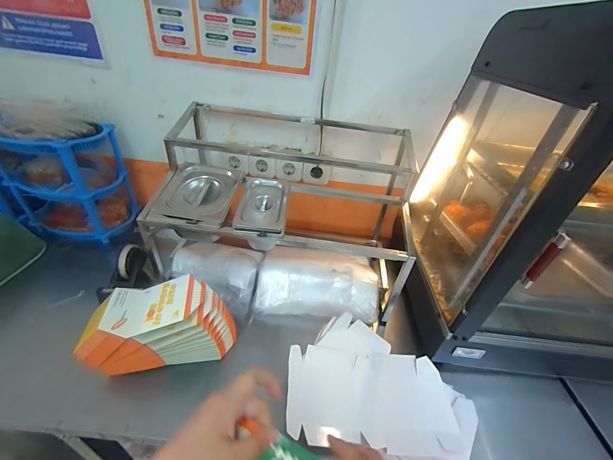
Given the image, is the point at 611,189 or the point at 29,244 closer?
the point at 611,189

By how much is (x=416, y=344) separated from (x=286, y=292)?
0.348 metres

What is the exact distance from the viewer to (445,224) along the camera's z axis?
71.6 centimetres

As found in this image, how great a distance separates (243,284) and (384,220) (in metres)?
0.525

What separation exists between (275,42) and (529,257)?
2.280 feet

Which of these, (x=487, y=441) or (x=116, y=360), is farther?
(x=487, y=441)

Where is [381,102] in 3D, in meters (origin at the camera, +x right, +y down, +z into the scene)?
(0.203, -0.347, 0.740)

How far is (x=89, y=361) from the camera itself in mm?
489

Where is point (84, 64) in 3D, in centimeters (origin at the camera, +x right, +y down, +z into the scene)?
(-58.6, -43.8, 71.8)

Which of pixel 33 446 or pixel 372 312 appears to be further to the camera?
pixel 33 446

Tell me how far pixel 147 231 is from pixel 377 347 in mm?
568

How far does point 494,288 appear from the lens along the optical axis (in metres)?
0.456

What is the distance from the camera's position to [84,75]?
0.727 meters

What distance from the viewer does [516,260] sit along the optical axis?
0.412 meters

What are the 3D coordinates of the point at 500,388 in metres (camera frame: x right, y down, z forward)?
(0.461, 0.378, 0.647)

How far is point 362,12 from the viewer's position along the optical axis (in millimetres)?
621

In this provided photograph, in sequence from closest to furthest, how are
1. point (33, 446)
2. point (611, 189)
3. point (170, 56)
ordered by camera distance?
point (611, 189)
point (170, 56)
point (33, 446)

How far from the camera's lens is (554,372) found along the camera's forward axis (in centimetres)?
61.3

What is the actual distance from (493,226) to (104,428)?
2.503ft

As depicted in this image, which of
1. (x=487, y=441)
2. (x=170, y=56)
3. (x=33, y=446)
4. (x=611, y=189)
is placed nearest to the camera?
(x=611, y=189)

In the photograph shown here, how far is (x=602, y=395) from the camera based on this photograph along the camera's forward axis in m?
0.686

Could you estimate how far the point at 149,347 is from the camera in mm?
508

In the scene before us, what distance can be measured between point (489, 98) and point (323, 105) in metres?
0.379
